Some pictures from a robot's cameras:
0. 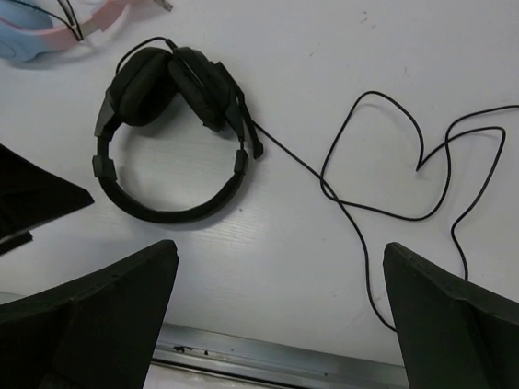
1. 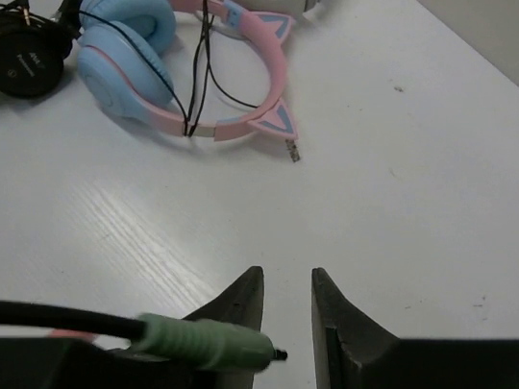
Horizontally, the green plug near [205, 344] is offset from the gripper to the left.
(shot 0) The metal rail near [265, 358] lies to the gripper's left.
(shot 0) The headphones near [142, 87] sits 298 mm from the gripper's fingertips.
